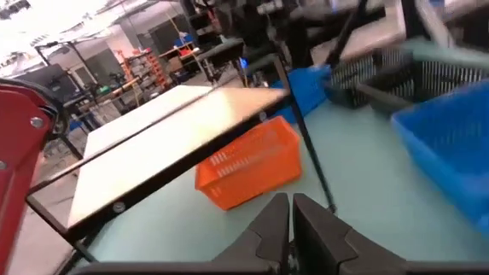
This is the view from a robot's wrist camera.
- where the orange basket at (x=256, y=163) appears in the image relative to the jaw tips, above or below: Above.
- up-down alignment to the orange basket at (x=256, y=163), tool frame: Down: 7.7 cm.
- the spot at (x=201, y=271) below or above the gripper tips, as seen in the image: Below.
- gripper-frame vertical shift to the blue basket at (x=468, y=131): Down: 2.5 cm.
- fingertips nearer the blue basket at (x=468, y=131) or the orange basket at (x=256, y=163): The orange basket.
